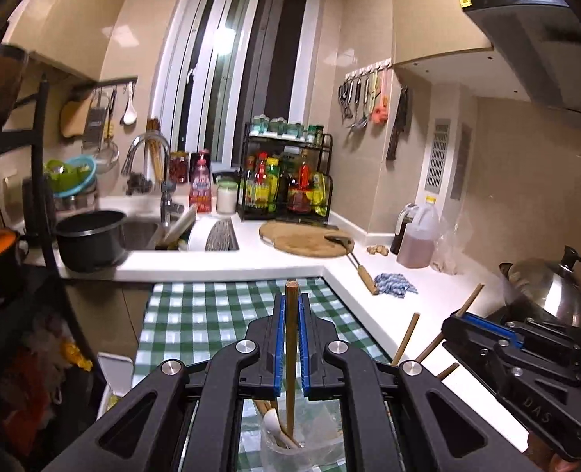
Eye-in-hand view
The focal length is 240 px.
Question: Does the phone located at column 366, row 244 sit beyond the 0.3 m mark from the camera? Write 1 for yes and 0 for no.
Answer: Phone not found

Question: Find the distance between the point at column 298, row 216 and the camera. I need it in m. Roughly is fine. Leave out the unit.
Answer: 1.05

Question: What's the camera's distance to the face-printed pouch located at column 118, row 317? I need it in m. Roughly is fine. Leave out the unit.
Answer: Not in the image

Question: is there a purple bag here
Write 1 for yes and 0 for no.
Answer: 0

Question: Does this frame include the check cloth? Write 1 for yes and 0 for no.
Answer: 1

